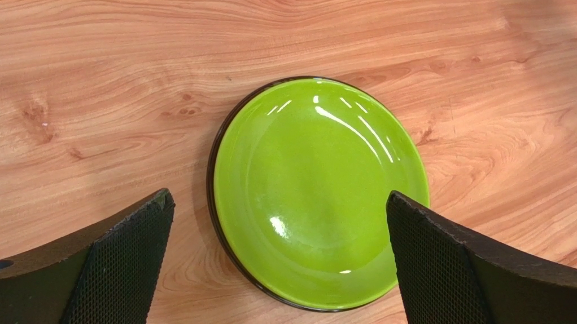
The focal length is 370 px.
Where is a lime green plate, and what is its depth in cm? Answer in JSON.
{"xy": [314, 154], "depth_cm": 26.0}
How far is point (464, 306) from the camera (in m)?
0.085
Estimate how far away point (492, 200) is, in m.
0.308
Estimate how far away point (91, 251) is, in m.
0.085
